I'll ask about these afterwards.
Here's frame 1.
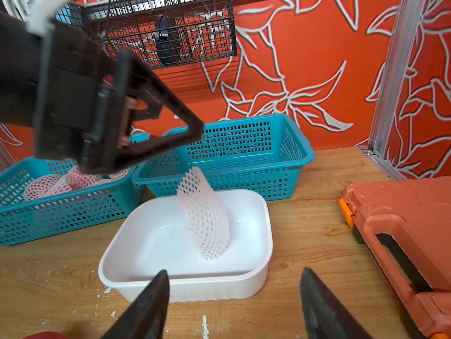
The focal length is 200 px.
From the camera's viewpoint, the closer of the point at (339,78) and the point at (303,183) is the point at (303,183).
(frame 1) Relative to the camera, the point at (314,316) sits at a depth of 3.2in.
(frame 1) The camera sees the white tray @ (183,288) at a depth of 9.9in.
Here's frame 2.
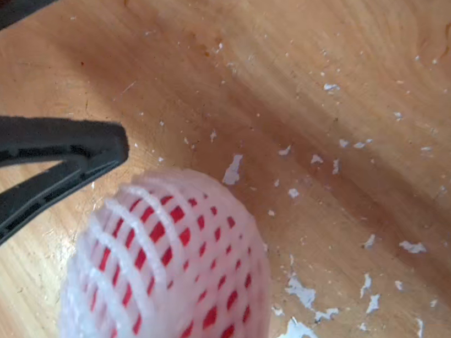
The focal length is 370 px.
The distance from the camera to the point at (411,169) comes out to 9.0in.
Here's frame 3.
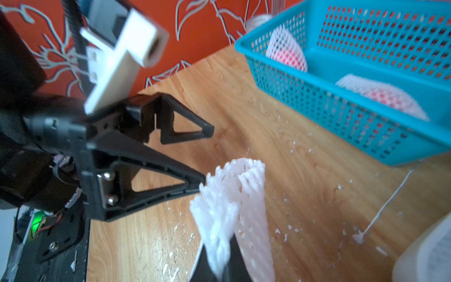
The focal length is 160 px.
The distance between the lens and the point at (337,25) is 14.4in.
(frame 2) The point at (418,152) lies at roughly 9.1in from the camera.
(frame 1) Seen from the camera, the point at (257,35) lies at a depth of 20.1in.
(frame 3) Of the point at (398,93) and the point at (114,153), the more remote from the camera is the point at (398,93).
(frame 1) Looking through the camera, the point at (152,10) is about 17.9in away.
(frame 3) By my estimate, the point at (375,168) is 8.9in from the camera.
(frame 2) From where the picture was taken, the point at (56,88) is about 10.4in away.
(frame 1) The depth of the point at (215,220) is 12.5in.
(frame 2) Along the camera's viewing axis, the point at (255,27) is 9.9in out.
